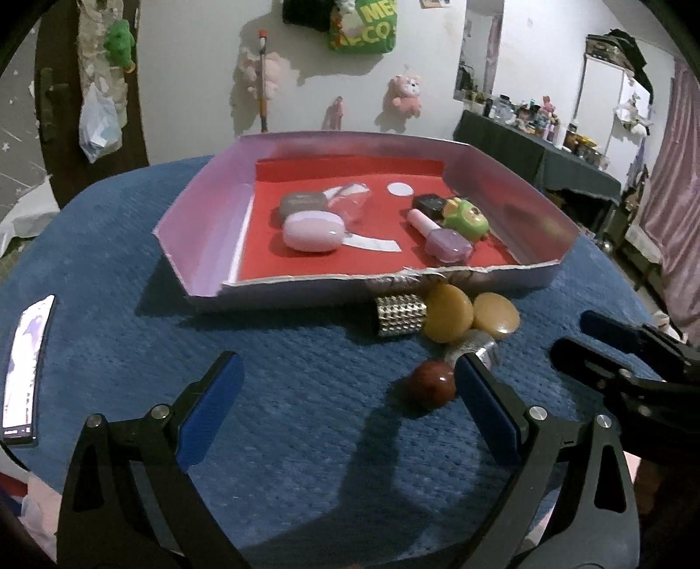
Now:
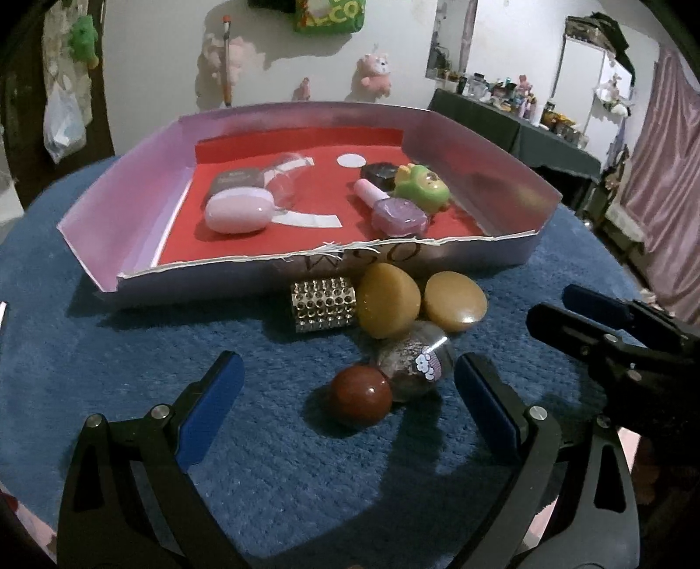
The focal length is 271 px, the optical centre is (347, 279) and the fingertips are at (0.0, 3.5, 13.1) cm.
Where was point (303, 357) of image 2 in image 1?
[381, 356]
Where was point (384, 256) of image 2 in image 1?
[447, 279]
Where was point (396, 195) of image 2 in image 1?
[445, 226]
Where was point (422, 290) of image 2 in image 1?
[473, 306]
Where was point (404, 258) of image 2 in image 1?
[459, 281]
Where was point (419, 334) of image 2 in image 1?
[474, 339]
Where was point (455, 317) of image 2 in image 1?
[495, 328]
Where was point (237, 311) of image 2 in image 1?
[321, 318]
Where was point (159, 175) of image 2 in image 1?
[225, 190]
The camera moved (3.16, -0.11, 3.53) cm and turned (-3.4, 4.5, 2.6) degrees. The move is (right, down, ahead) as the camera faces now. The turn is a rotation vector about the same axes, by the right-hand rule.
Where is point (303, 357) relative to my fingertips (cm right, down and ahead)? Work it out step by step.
Match in image 1: (381, 356)
Lens distortion: small
Corrected for the turn = (381, 356) rotated by (3.4, -4.5, -2.6) degrees = (362, 337)
Disparity in x = 362 - 303 = 59 px
Pixels from centre = 362 - 347 = 15 px
Depth = (focal length · move right - pixels from centre · move ahead) / disparity = (271 · 3.16 - 15 · 3.53) / 59 = (856.36 - 52.95) / 59 = 803.41 / 59 = 13.6 cm
Right of the camera = (x - centre x) · depth / focal length = (303 - 347) · 13.6 / 271 = -2.2 cm
Down from the camera = (y - centre y) · depth / focal length = (357 - 279) · 13.6 / 271 = 3.9 cm
From the fingertips = (right, down, depth) - fingertips = (-2.2, 3.9, 13.6) - (0.0, 3.5, 13.1) = (-2.2, 0.4, 0.5) cm
Between the fingers? maybe
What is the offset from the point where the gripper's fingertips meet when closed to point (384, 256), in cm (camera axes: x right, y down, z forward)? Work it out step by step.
Match in image 1: (447, 279)
Lens distortion: too large to triangulate
Estimated depth ≈ 13.1 cm
Right of the camera = (x - centre x) · depth / focal length = (384 - 347) · 13.1 / 271 = 1.8 cm
Down from the camera = (y - centre y) · depth / focal length = (256 - 279) · 13.1 / 271 = -1.1 cm
From the fingertips = (right, down, depth) - fingertips = (1.8, -1.1, 13.1) - (0.0, 3.5, 13.1) = (1.8, -4.6, 0.0) cm
Between the fingers? no
